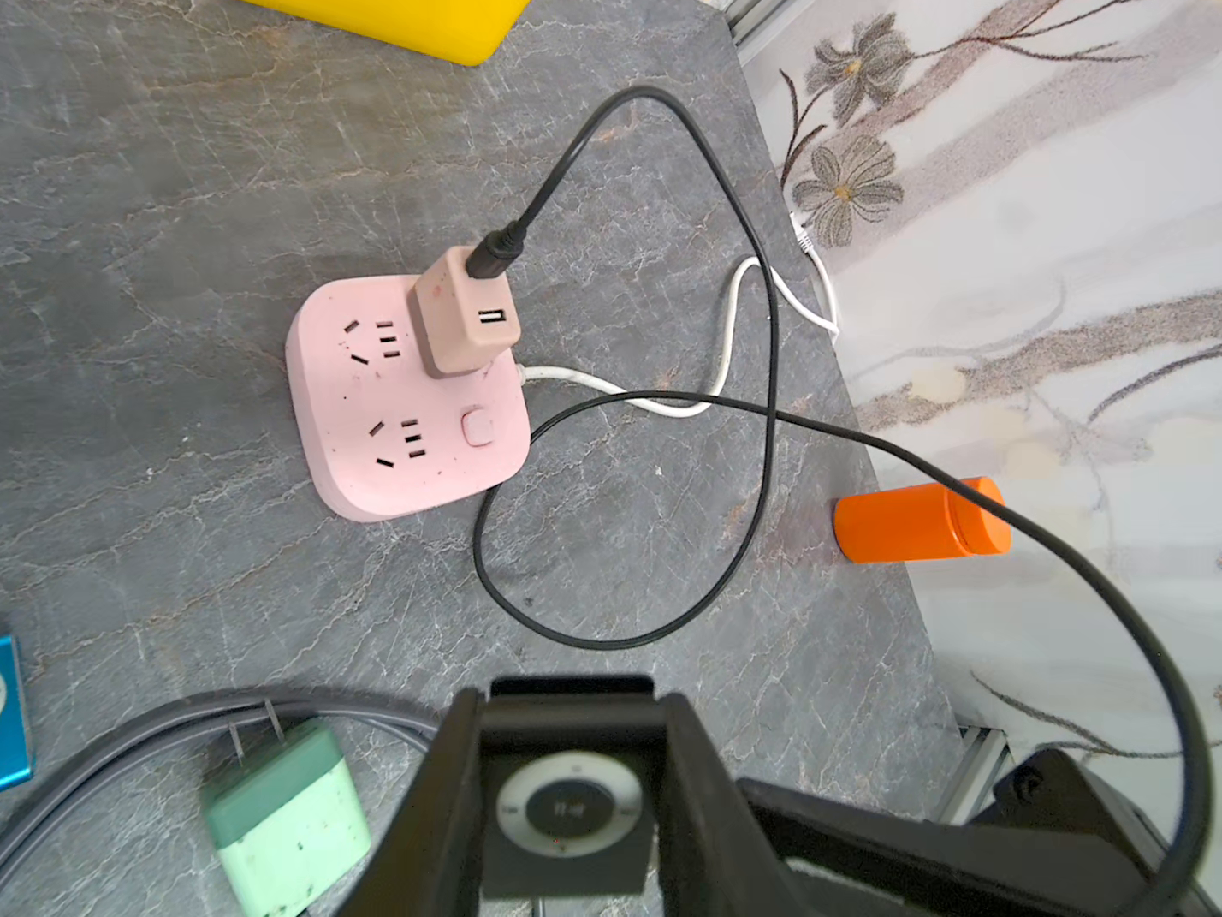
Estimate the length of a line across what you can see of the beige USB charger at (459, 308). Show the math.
Real size: about 3.9 cm
Edge pixels: (420, 320), (510, 295)
Size in the image = sqrt((510 - 420)^2 + (320 - 295)^2) = 93 px
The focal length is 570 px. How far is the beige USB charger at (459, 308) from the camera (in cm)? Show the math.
Distance from the camera = focal length * real size / size in the image = 570 * 3.9 / 93 = 23.9 cm
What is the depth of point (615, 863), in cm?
6.2
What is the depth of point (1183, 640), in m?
0.47
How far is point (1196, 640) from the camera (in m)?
0.47
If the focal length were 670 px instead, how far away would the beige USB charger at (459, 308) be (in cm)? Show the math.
Distance from the camera = focal length * real size / size in the image = 670 * 3.9 / 93 = 28.1 cm
